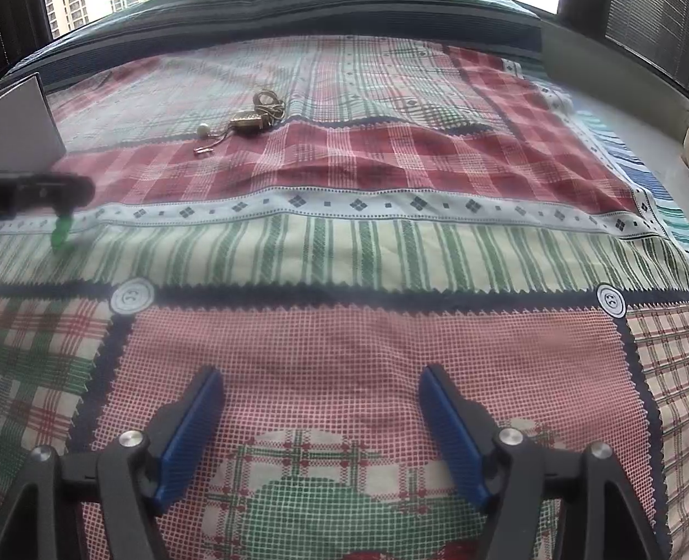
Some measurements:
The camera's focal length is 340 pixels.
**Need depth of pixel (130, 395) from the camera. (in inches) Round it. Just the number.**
4

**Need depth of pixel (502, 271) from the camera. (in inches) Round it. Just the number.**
6

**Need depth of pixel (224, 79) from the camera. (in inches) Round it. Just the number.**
13

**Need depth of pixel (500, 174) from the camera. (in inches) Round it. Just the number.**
8

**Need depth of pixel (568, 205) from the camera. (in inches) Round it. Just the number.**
8

